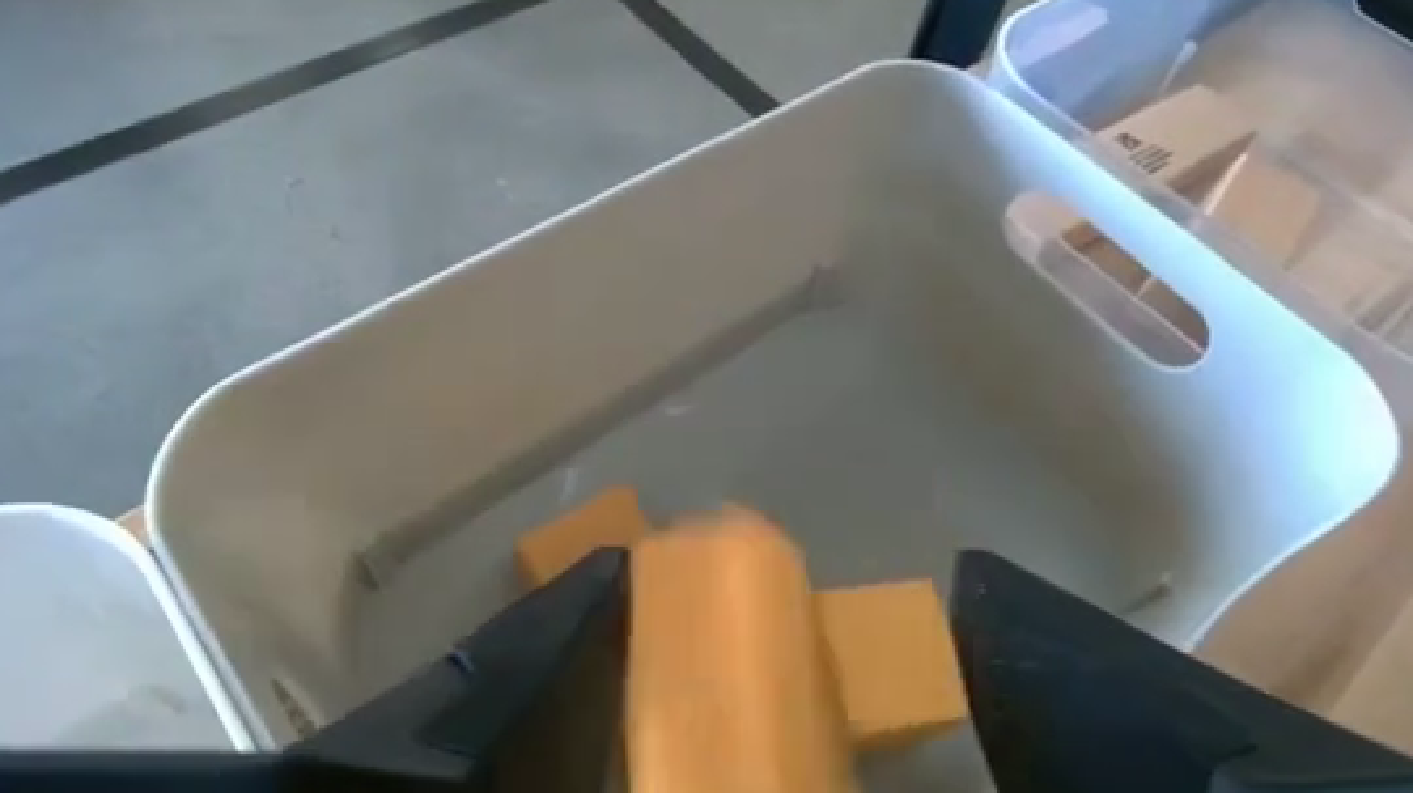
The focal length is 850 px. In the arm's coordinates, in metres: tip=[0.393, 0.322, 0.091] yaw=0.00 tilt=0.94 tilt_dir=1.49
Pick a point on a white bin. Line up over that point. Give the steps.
White bin: pixel (17, 618)
Spot straight below the gripper: (732, 764)
Gap right in the picture ≈ -0.123 m
Gap up in the picture ≈ 0.008 m
Picture right, in the arm's axes = (cos(yaw), sin(yaw)) = (cos(0.00), sin(0.00)) = (1.000, 0.000)
Picture up, in the arm's axes = (-sin(yaw), cos(yaw)) = (0.000, 1.000)
Move = gap right · picture right + gap up · picture up = -0.123 · (1.000, 0.000) + 0.008 · (0.000, 1.000) = (-0.123, 0.008) m
New position = tip + move = (0.393, 0.322) + (-0.123, 0.008) = (0.270, 0.330) m
Distance to move = √((-0.123)² + 0.008²) = 0.123 m
Lined up before the move (within 0.02 m)? 0.123 ≥ 0.02, so no
